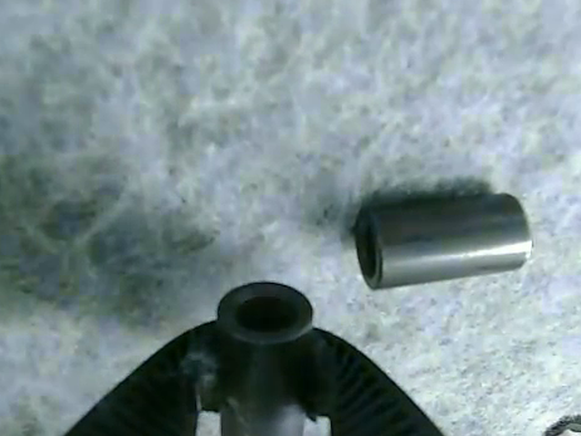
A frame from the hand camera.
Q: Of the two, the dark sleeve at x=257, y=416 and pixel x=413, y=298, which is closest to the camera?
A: dark sleeve at x=257, y=416
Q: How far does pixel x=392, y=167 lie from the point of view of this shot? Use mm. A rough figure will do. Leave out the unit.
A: 118
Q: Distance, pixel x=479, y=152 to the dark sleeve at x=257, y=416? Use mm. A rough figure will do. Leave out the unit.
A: 71
